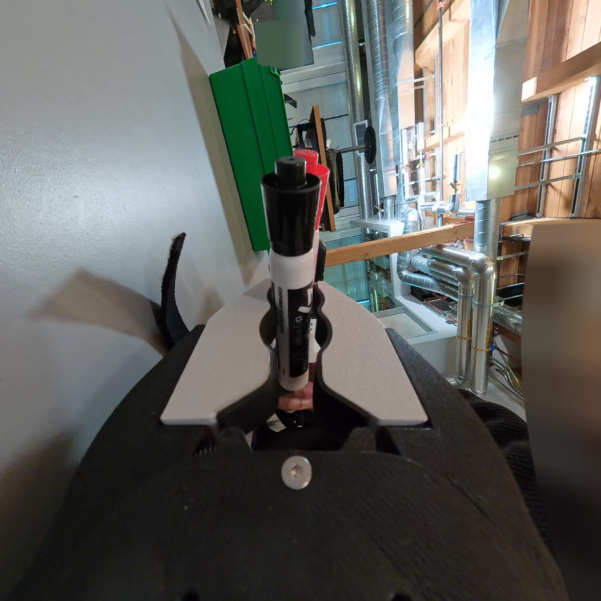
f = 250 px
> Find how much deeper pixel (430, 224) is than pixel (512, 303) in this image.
1.28 meters
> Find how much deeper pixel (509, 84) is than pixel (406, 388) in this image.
1.99 meters
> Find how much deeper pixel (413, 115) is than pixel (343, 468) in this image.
4.02 meters
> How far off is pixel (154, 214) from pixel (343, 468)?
0.16 meters
